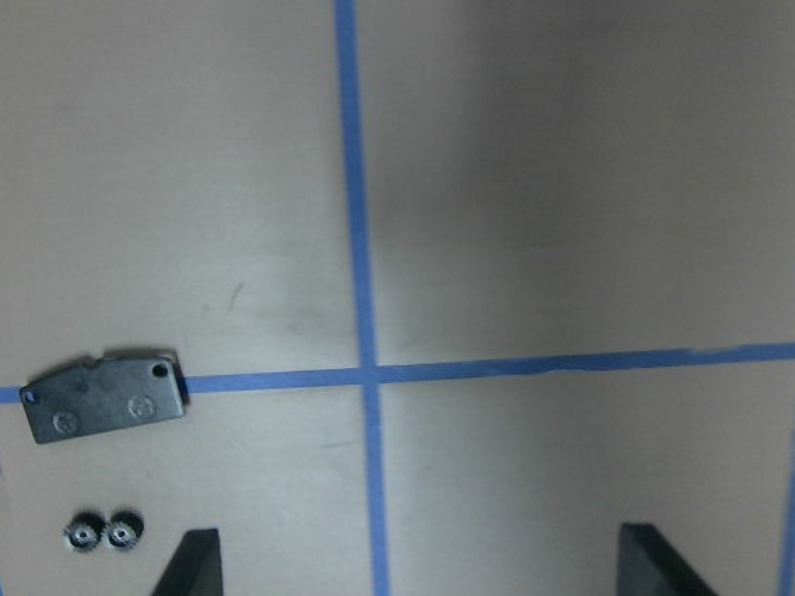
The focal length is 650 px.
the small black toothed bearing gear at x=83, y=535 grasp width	3cm.
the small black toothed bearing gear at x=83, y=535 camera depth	39cm.
